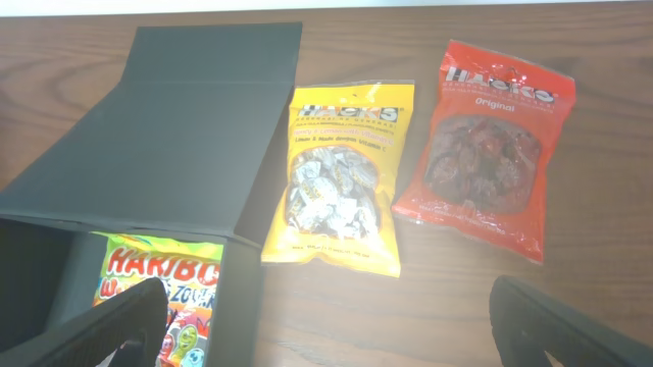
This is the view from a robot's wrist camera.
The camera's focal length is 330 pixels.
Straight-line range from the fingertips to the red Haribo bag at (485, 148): 21.3 centimetres.
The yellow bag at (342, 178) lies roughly 17.2 centimetres from the fingertips.
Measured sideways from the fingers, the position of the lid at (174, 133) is 13.3 centimetres left.
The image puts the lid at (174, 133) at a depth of 29.2 centimetres.
